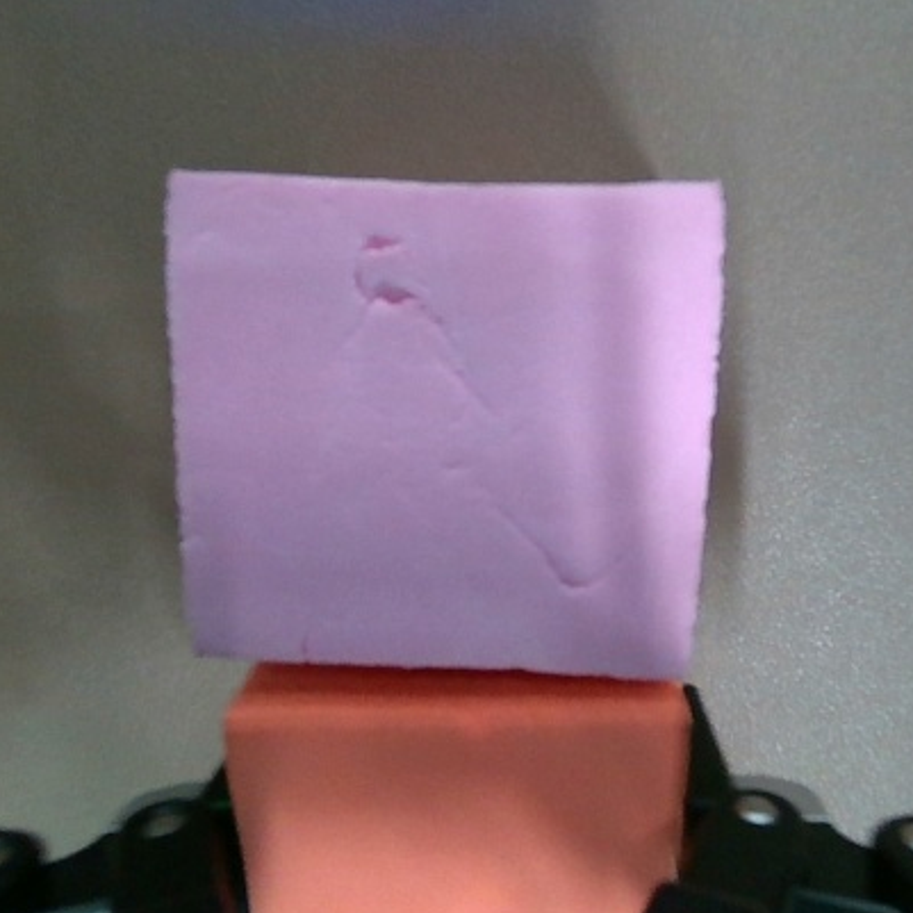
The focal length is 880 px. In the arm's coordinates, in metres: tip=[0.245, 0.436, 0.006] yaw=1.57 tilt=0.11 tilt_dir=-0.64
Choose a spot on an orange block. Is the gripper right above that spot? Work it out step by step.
Orange block: at (458, 793)
Going straight down, the gripper lands at: (484, 720)
Gap right in the picture ≈ 0.004 m
Gap up in the picture ≈ 0.020 m (measured parallel to the ground, though from here the point appears below the landing spot)
Picture right, in the arm's axes = (cos(yaw), sin(yaw)) = (cos(1.57), sin(1.57)) = (0.001, 1.000)
Picture up, in the arm's axes = (-sin(yaw), cos(yaw)) = (-1.000, 0.001)
Move = gap right × picture right + gap up × picture up = 0.004 × (0.001, 1.000) + 0.020 × (-1.000, 0.001) = (-0.020, 0.004) m
New position = tip + move = (0.245, 0.436) + (-0.020, 0.004) = (0.225, 0.440) m
Length of the move = √((-0.020)² + 0.004²) = 0.02040 m
Lined up (within 0.02 m)? 0.02040 ≥ 0.02, so no
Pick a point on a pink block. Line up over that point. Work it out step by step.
Pink block: at (449, 422)
Going straight down, the gripper lands at: (484, 720)
Gap right in the picture ≈ 0.003 m
Gap up in the picture ≈ 0.068 m
Picture right, in the arm's axes = (cos(yaw), sin(yaw)) = (cos(1.57), sin(1.57)) = (0.001, 1.000)
Picture up, in the arm's axes = (-sin(yaw), cos(yaw)) = (-1.000, 0.001)
Move = gap right × picture right + gap up × picture up = 0.003 × (0.001, 1.000) + 0.068 × (-1.000, 0.001) = (-0.068, 0.003) m
New position = tip + move = (0.245, 0.436) + (-0.068, 0.003) = (0.177, 0.439) m
Length of the move = √((-0.068)² + 0.003²) = 0.068 m
Lined up already (within 0.02 m)? 0.068 ≥ 0.02, so no
